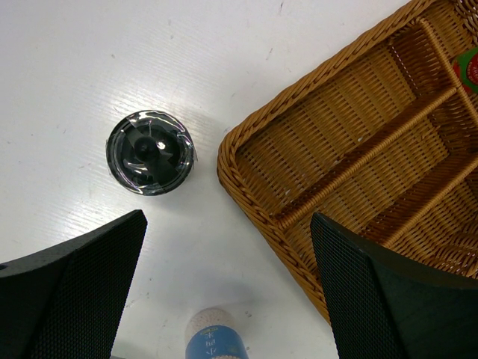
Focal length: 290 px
Compared with the fingertips, the blue-labelled bottle at <215, 336> sits off to the side by 14 mm to the left.
Projected onto the approach axis, the distance from the fingertips to the black-capped cream bottle at <149, 153> comes to 40 mm.
For alignment with the black-capped cream bottle at <149, 153>, the direction of travel is left.
